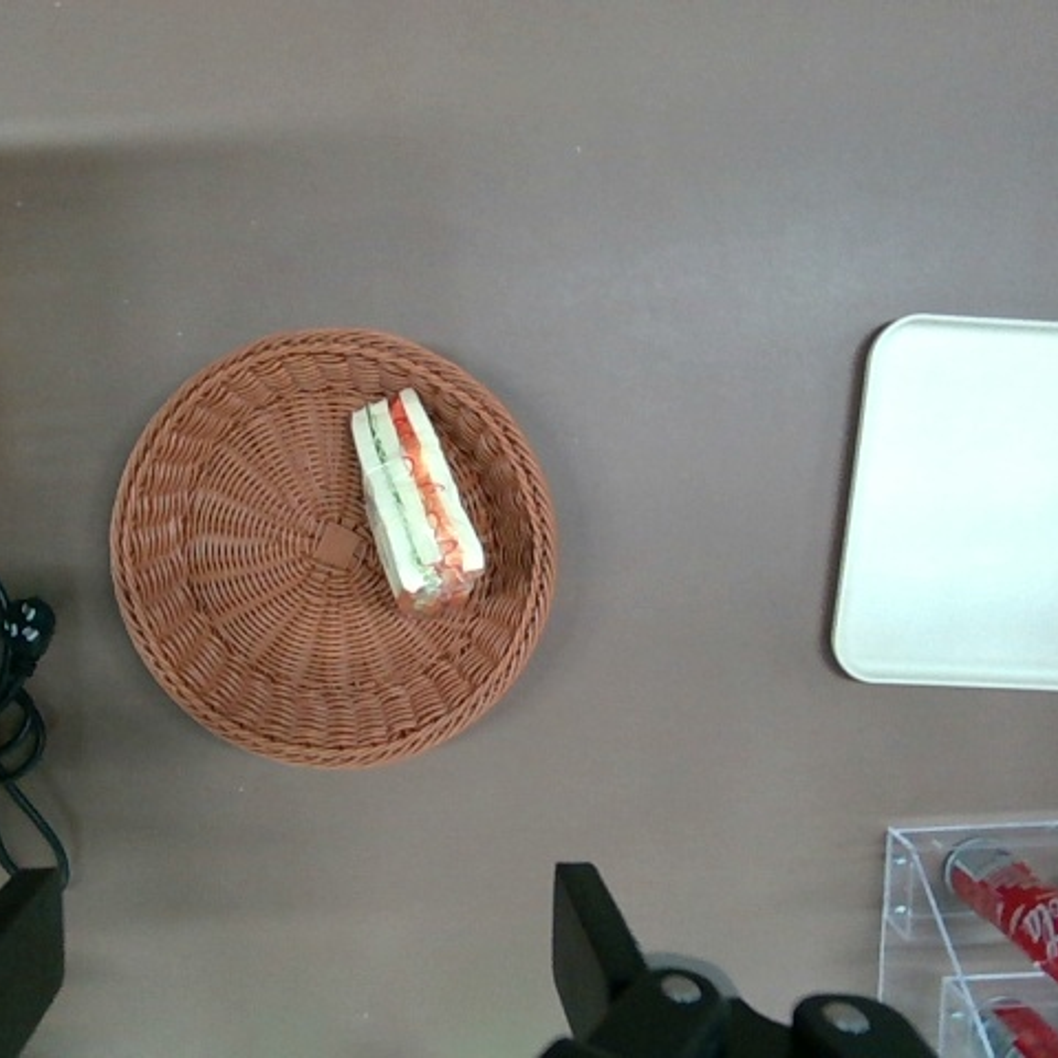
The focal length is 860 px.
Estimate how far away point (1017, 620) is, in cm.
62.3
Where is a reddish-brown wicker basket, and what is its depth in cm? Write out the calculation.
Pixel: (236, 640)
Opposite edges: (111, 548), (556, 548)
Apparent span = 556 - 111 = 445 px
Actual span ≈ 29.1 cm
Distance = focal length × actual span / apparent span = 860 × 29.1 / 445 = 56.2 cm
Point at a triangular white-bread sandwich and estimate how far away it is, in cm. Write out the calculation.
Pixel: (417, 499)
Opposite edges: (372, 517), (456, 483)
Apparent span = √((456 - 372)² + (517 - 483)²) = 91 px
Actual span ≈ 5.4 cm
Distance = focal length × actual span / apparent span = 860 × 5.4 / 91 = 51.0 cm
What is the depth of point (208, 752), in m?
0.632
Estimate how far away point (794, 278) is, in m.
0.586
